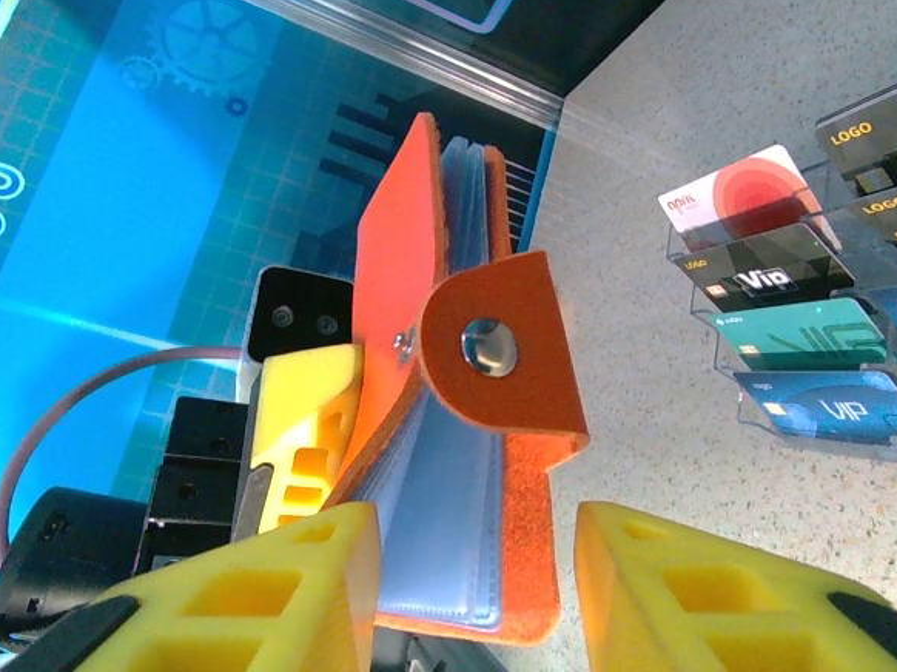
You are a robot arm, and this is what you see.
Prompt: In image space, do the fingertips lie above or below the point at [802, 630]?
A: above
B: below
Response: A

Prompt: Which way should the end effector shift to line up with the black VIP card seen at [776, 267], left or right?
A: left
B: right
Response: B

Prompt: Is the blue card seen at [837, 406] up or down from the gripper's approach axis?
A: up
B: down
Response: B

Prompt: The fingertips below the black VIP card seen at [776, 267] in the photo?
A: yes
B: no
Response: A

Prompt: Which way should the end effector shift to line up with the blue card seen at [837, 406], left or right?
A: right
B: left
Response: A

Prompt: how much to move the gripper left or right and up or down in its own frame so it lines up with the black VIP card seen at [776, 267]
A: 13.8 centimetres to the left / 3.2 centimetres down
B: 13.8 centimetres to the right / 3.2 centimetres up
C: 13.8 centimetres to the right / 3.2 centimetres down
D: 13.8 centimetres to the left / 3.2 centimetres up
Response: C

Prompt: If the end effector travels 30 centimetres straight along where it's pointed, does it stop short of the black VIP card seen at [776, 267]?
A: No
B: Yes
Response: A

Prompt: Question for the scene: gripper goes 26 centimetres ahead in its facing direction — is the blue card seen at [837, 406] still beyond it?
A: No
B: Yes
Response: A

